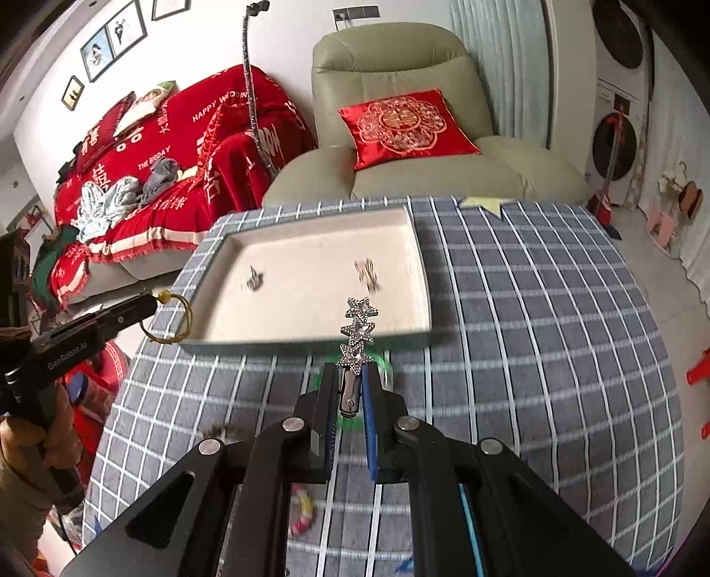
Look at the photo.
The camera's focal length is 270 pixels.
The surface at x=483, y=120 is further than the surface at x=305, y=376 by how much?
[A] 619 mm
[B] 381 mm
A
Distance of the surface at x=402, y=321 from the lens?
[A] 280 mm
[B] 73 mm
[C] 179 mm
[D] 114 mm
A
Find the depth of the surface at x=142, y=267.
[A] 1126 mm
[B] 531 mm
A
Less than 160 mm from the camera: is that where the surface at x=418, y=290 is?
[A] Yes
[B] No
B
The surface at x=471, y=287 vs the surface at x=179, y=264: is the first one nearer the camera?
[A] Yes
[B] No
A
